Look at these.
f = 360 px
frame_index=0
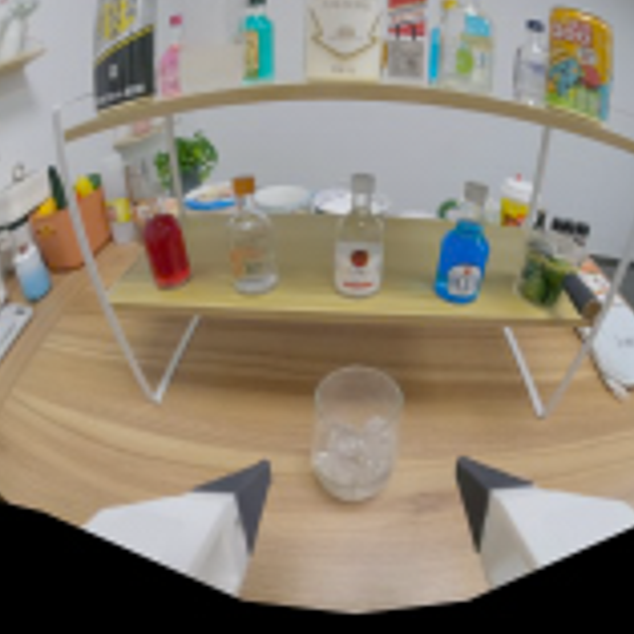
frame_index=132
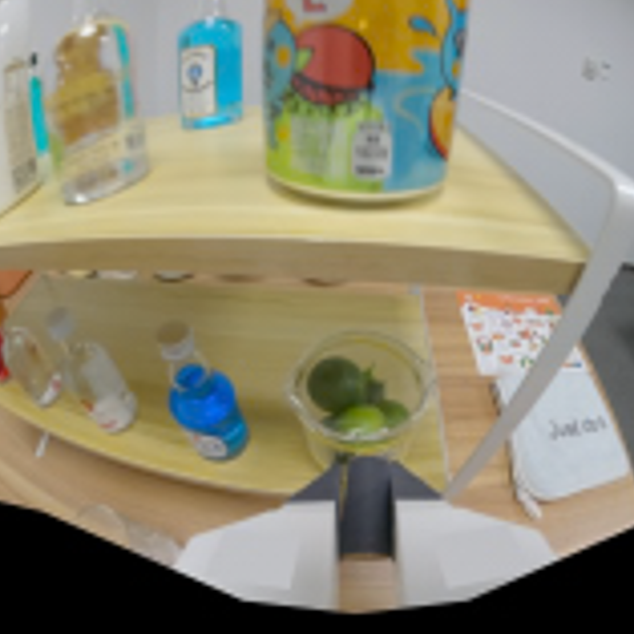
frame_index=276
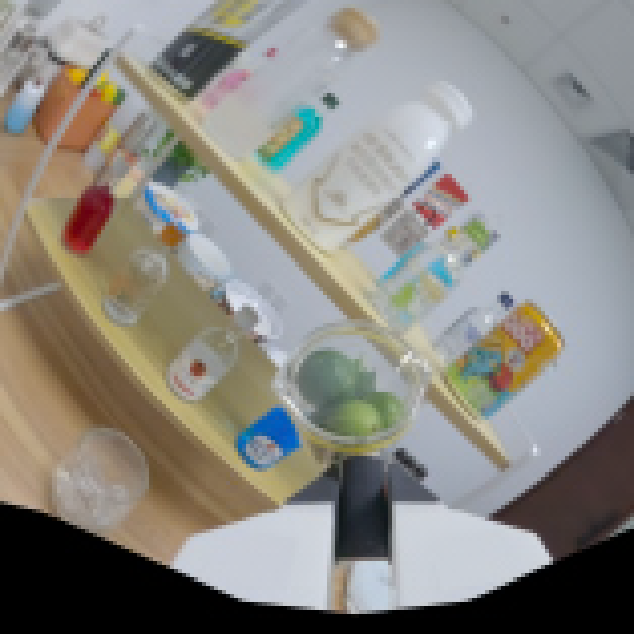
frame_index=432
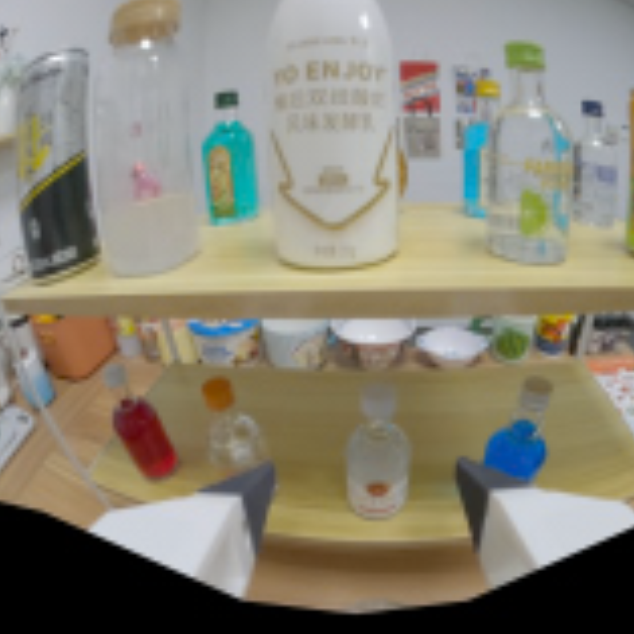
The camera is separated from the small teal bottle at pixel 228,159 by 8.9 inches.
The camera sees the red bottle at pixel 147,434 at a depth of 8.8 inches.
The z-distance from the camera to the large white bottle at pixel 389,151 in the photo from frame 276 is 7.9 inches.
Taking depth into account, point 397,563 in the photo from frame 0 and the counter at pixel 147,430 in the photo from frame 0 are 12.0 inches apart.
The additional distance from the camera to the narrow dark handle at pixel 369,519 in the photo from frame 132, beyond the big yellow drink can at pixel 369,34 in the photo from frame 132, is 1.9 inches.
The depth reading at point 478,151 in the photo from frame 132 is 5.7 inches.
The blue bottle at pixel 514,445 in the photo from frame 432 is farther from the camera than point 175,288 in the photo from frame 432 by 1.5 inches.
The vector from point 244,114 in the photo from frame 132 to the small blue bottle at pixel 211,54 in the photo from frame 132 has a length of 1.9 inches.
